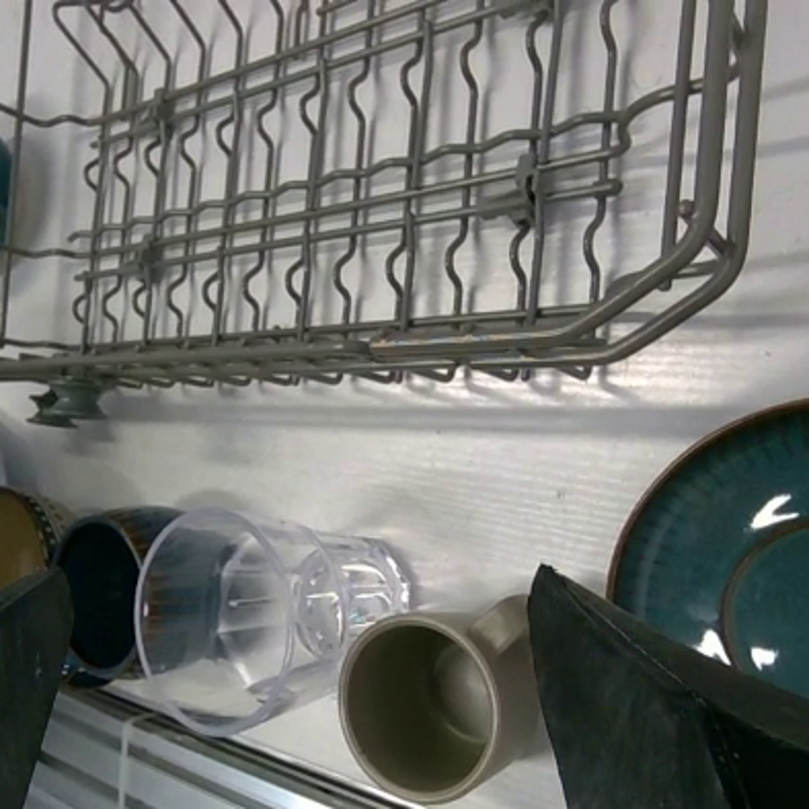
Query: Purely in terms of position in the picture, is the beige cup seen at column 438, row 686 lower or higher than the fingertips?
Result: lower
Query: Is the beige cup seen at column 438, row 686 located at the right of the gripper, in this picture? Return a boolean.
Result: true
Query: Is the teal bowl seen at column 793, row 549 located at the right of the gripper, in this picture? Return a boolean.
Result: true
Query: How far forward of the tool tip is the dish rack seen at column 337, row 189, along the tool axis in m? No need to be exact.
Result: 0.27 metres
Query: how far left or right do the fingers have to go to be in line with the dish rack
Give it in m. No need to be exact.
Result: 0.01 metres right
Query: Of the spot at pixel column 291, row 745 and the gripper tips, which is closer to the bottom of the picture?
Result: the spot at pixel column 291, row 745
